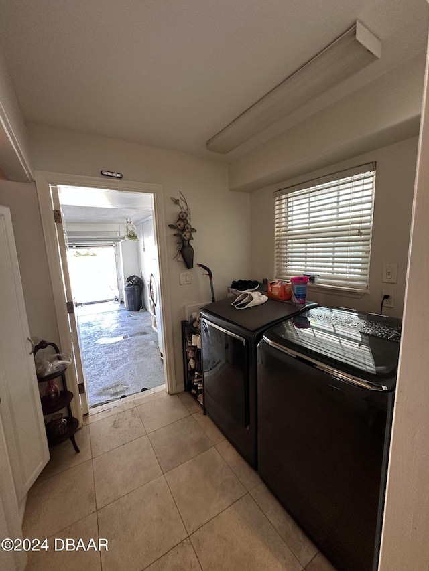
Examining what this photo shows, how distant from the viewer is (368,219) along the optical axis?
1.62 meters

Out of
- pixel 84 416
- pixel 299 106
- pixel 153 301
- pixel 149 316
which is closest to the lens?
pixel 299 106

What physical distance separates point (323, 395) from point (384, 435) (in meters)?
0.22

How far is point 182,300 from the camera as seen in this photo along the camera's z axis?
2338mm

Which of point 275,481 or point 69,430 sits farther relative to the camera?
point 69,430

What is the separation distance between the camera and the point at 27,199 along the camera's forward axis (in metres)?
1.63

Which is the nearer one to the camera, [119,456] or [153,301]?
[119,456]

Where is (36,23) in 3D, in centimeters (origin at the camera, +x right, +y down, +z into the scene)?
(-73, -107, 92)

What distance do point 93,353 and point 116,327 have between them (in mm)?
1338

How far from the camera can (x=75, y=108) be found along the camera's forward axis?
4.83 ft

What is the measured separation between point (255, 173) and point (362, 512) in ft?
7.54

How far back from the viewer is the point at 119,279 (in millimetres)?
7129

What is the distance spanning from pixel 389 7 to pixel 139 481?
9.07ft

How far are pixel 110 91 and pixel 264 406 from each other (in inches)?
81.2

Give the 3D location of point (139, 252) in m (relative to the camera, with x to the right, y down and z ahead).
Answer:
(-2.19, -0.96, 6.63)

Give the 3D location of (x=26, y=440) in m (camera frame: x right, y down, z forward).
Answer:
(-1.12, 0.93, 1.35)

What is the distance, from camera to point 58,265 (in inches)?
69.4

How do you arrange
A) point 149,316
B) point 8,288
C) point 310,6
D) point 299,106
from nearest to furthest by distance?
1. point 310,6
2. point 8,288
3. point 299,106
4. point 149,316

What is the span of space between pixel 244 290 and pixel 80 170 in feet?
5.70

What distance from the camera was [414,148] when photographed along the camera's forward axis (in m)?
1.35

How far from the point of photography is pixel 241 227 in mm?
2588

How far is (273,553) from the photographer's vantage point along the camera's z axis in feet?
3.70

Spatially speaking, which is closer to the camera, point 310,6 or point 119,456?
point 310,6
